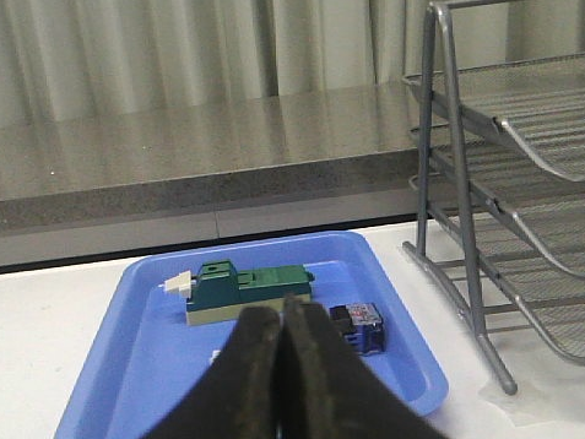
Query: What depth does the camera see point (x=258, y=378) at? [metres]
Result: The depth is 0.091 metres.
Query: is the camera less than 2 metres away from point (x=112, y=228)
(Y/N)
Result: Y.
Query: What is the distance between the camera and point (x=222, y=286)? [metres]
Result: 0.560 metres.
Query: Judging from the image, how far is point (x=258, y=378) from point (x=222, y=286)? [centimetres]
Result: Approximately 47.5 centimetres.
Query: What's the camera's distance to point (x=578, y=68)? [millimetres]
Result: I'd say 675 millimetres.
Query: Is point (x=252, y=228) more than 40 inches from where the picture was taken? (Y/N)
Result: N.
